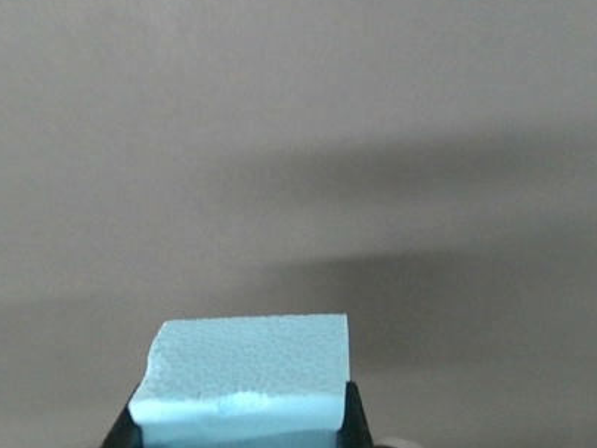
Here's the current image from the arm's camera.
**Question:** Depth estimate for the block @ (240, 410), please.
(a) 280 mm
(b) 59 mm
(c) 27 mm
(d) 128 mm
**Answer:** d

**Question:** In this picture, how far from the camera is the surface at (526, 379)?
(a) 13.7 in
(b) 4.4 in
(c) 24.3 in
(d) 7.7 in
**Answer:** a

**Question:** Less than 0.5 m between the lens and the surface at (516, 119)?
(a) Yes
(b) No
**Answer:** a

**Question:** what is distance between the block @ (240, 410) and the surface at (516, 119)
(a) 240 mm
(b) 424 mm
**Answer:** a

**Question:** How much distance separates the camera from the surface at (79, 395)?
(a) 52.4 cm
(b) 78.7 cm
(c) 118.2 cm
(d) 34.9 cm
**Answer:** d

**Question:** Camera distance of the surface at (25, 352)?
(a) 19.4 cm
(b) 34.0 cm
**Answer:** b

